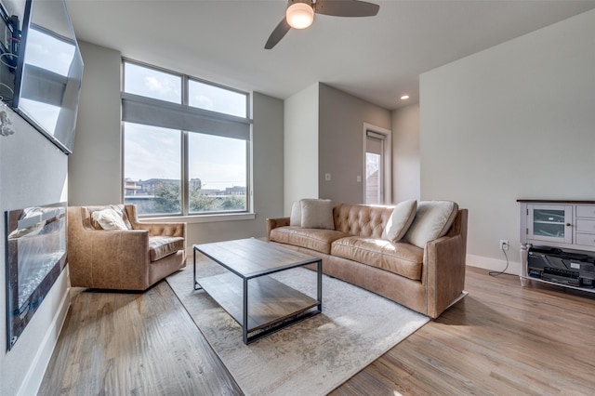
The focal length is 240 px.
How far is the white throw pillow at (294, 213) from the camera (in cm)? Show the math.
Opposite edges: (295, 201), (295, 225)
Real size ≈ 37.4 cm
Apparent size = 225 - 201 = 24 px
Distance from the camera = focal length * real size / apparent size = 240 * 37.4 / 24 = 374.0 cm
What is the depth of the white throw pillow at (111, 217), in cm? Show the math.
Opposite edges: (91, 213), (131, 228)
Real size ≈ 43.7 cm
Apparent size = sqrt((131 - 91)^2 + (228 - 213)^2) = 43 px
Distance from the camera = focal length * real size / apparent size = 240 * 43.7 / 43 = 243.9 cm
